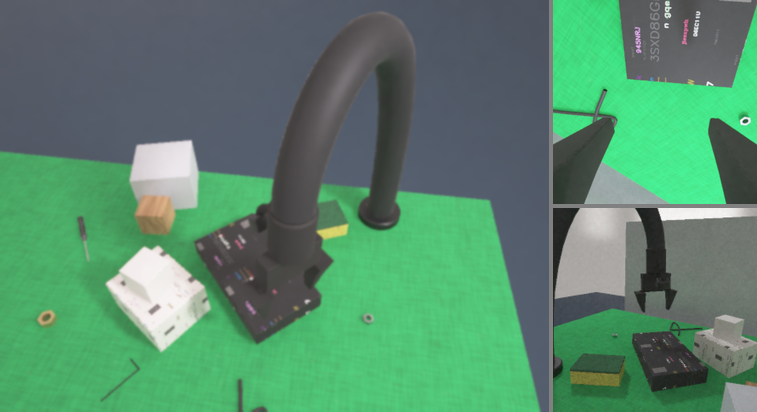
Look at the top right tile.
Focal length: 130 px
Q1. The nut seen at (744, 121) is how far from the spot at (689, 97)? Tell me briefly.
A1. 10.8 cm or so.

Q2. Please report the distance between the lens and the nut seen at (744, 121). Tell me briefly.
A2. About 22.0 cm.

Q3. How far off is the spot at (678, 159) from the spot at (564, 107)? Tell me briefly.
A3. Close to 25.3 cm.

